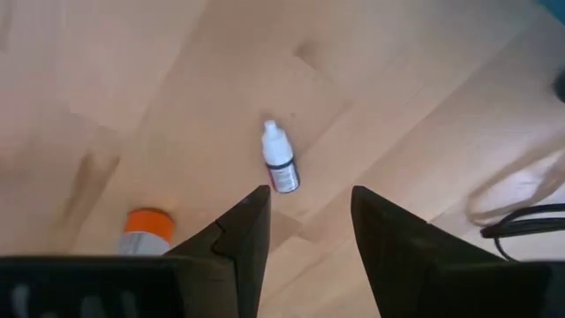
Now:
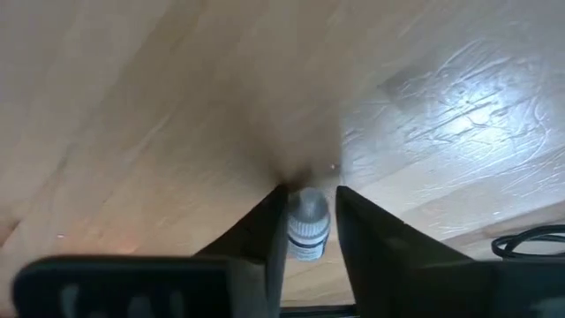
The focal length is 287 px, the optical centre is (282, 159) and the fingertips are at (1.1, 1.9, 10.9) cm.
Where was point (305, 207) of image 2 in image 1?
[268, 129]
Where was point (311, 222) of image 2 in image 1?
[273, 140]
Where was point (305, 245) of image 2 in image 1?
[276, 166]
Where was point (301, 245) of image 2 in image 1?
[273, 166]
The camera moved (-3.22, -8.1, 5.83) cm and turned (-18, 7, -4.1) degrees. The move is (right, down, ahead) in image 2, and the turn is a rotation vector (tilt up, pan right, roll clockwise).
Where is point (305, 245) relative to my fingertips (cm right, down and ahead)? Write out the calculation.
In image 1: (276, 166)
Lens distortion: small
Corrected for the turn = (276, 166) rotated by (18, -7, 4.1) degrees = (242, 71)
Shift in y = 71 - 245 = -174 px
Pixels from centre = 71 - 159 = -88 px
Depth = (focal length * move down - pixels from centre * move ahead) / shift = (287 * (-8.1) - (-88) * 5.83) / (-174) = (-2324.7 - (-513.04)) / (-174) = -1811.66 / (-174) = 10.4 cm
Right of the camera = (x - centre x) * depth / focal length = (305 - 282) * 10.4 / 287 = 0.8 cm
Down from the camera = (y - centre y) * depth / focal length = (245 - 159) * 10.4 / 287 = 3.1 cm
Offset = (right, down, depth) - fingertips = (0.8, 3.1, 10.4) - (1.1, 1.9, 10.9) = (-0.3, 1.2, -0.5) cm
If I closed now, would that point be between the fingertips? maybe
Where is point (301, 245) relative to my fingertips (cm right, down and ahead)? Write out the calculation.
In image 1: (273, 166)
Lens distortion: small
Corrected for the turn = (273, 166) rotated by (18, -7, 4.1) degrees = (239, 71)
Shift in y = 71 - 245 = -174 px
Pixels from centre = 71 - 159 = -88 px
Depth = (focal length * move down - pixels from centre * move ahead) / shift = (287 * (-8.1) - (-88) * 5.83) / (-174) = (-2324.7 - (-513.04)) / (-174) = -1811.66 / (-174) = 10.4 cm
Right of the camera = (x - centre x) * depth / focal length = (301 - 282) * 10.4 / 287 = 0.7 cm
Down from the camera = (y - centre y) * depth / focal length = (245 - 159) * 10.4 / 287 = 3.1 cm
Offset = (right, down, depth) - fingertips = (0.7, 3.1, 10.4) - (1.1, 1.9, 10.9) = (-0.4, 1.2, -0.5) cm
If I closed now, would that point be between the fingertips? maybe
